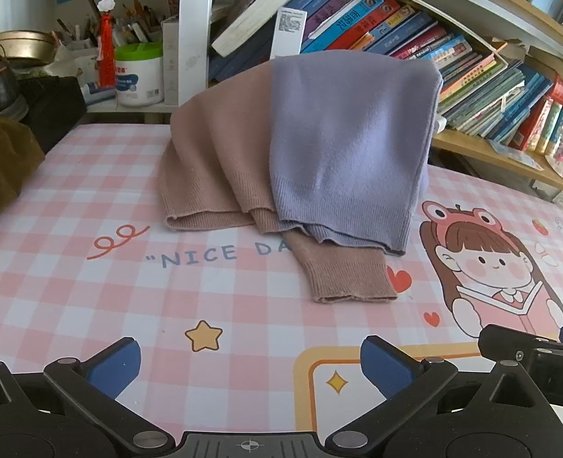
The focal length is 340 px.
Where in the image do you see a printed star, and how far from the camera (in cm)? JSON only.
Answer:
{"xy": [204, 335], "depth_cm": 22.1}

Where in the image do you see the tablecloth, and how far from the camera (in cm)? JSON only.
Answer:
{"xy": [68, 308], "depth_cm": 21.4}

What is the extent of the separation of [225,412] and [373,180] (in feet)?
0.80

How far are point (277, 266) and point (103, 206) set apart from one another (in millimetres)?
183

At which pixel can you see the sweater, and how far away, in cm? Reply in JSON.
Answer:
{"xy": [346, 148], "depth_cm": 31.1}

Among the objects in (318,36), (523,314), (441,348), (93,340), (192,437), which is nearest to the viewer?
(192,437)

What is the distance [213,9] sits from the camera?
0.40 meters

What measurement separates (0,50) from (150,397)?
0.54 meters

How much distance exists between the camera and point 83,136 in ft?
1.36

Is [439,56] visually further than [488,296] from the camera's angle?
Yes

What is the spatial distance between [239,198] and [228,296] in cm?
10.1

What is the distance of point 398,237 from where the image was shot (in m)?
0.32

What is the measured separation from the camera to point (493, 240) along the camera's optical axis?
378 millimetres

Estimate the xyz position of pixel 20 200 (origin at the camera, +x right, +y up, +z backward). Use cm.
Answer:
(-28.3, 3.8, -29.4)

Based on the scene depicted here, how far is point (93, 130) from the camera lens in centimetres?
43.2

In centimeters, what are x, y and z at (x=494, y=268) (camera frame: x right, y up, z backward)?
(24.5, -3.9, -33.5)

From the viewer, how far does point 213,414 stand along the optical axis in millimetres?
180

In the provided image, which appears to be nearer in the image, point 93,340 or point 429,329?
point 93,340

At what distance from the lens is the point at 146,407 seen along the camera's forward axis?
0.17m

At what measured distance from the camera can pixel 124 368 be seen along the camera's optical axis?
0.11m
